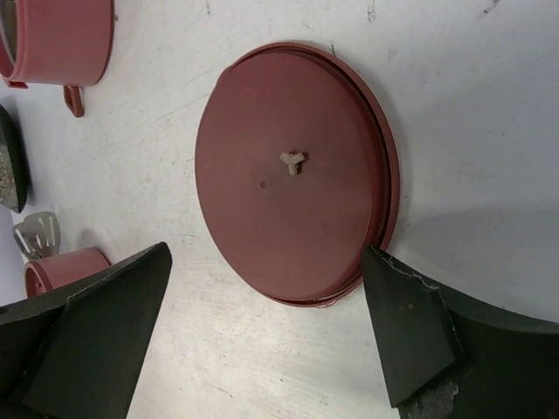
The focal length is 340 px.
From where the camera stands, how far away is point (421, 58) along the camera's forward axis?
5.23 inches

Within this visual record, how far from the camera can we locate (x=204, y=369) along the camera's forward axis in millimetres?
299

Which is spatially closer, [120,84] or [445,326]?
[445,326]

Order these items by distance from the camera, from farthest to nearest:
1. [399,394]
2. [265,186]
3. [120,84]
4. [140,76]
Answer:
[120,84] > [140,76] > [265,186] > [399,394]

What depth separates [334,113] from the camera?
0.491 feet

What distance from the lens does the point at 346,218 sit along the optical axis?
6.11 inches

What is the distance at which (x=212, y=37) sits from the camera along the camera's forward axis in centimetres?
21.1

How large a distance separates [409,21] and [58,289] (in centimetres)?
15.3

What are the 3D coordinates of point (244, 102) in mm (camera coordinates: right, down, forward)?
(-20, -62, 188)

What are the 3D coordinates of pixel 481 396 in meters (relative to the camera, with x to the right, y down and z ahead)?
(0.039, 0.035, 0.065)

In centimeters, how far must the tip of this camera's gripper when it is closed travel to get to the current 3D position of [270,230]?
4.3

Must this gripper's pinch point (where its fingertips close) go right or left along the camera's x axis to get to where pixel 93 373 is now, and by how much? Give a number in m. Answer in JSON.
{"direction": "left", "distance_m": 0.042}

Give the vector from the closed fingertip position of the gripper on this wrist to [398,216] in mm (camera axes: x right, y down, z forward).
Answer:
(59, -16, 2)

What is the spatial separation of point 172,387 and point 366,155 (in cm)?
32.9

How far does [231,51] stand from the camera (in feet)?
0.663

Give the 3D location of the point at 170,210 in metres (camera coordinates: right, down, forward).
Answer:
(-0.091, -0.003, 0.287)

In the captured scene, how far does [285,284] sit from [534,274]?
0.376ft

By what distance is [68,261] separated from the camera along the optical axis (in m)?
0.388

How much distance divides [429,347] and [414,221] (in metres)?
0.073

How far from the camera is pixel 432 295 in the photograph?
89 millimetres

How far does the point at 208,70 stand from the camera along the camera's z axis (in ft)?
0.723

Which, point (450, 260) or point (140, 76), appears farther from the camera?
point (140, 76)

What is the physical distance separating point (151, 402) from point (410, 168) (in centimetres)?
41.2

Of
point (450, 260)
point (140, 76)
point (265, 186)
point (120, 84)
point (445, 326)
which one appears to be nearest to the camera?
point (445, 326)

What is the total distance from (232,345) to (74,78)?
0.277m

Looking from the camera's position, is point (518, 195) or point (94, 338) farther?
point (518, 195)

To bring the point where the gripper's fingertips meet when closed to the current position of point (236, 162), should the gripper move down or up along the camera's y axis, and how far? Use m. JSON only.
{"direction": "up", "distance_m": 0.047}
